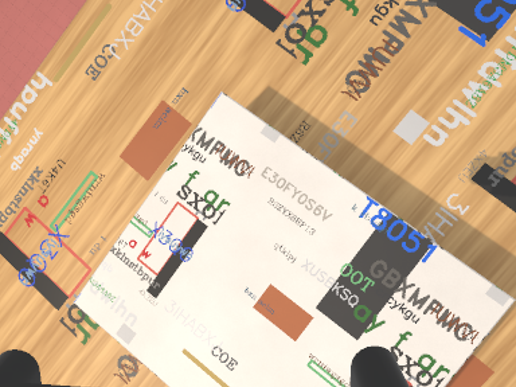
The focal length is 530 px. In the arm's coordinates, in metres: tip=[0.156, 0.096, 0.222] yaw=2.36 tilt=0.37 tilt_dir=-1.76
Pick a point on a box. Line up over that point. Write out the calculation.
Box: pixel (281, 280)
Going straight down, the gripper lands at: (308, 279)
Gap right in the image: about -0.016 m
Gap up in the image: about 0.000 m
Image right, in the arm's axes = (cos(yaw), sin(yaw)) = (cos(2.36), sin(2.36)) = (-0.710, 0.704)
Image up, in the arm's axes = (-sin(yaw), cos(yaw)) = (-0.704, -0.710)
Move = gap right * image right + gap up * image up = -0.016 * (-0.710, 0.704) + 0.000 * (-0.704, -0.710) = (0.011, -0.011) m
Target = tip + move = (0.156, 0.096) + (0.011, -0.011) = (0.167, 0.085) m
Distance to move = sqrt(0.011^2 + (-0.011)^2) = 0.016 m
Lined up already (within 0.02 m)? 0.016 < 0.02, so yes
